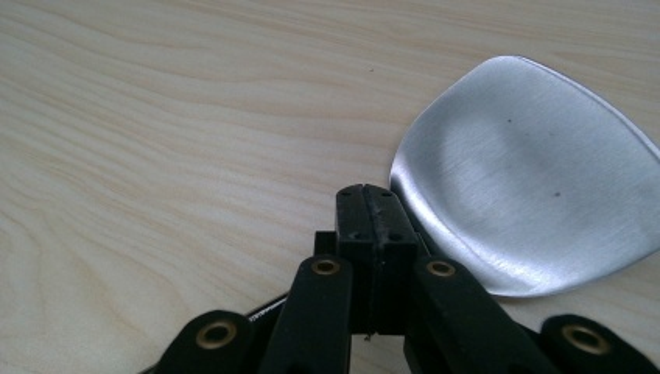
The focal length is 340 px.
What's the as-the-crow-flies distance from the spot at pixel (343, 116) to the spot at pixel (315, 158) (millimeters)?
The distance is about 25 millimeters.
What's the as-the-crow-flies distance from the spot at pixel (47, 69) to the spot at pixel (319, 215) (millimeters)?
The distance is about 179 millimeters.
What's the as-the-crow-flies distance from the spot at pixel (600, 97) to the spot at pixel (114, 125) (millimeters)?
The distance is about 214 millimeters.
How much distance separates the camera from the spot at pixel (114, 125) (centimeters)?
Its depth is about 16.2 centimeters.
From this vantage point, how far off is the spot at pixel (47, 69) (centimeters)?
Depth: 18.5 centimeters.
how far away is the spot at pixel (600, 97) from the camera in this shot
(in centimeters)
The spot at pixel (600, 97) sits about 13.4 centimeters away.
